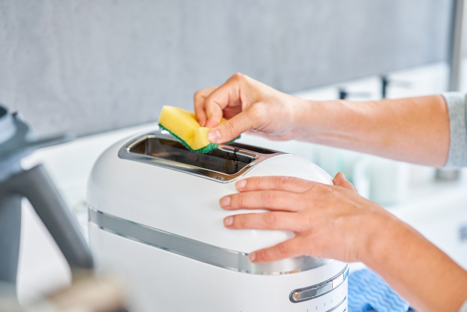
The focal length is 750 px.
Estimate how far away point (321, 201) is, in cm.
84.9
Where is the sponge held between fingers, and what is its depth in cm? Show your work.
Pixel: (186, 129)
Edge pixels: (161, 110), (213, 149)
Size in pixels = √((213 − 161)² + (149 − 110)²) = 65 px
True size ≈ 8.0 cm
Distance = focal length × true size / size in pixels = 750 × 8.0 / 65 = 92.3 cm
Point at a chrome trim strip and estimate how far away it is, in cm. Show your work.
Pixel: (200, 247)
Edge pixels: (90, 222), (334, 260)
Size in pixels = √((334 − 90)² + (260 − 222)²) = 247 px
True size ≈ 28.2 cm
Distance = focal length × true size / size in pixels = 750 × 28.2 / 247 = 85.6 cm
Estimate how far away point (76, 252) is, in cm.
72.8
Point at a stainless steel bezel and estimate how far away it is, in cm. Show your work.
Pixel: (189, 168)
Edge pixels: (118, 152), (286, 154)
Size in pixels = √((286 − 118)² + (154 − 152)²) = 168 px
True size ≈ 20.6 cm
Distance = focal length × true size / size in pixels = 750 × 20.6 / 168 = 92.0 cm
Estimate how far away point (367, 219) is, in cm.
83.2
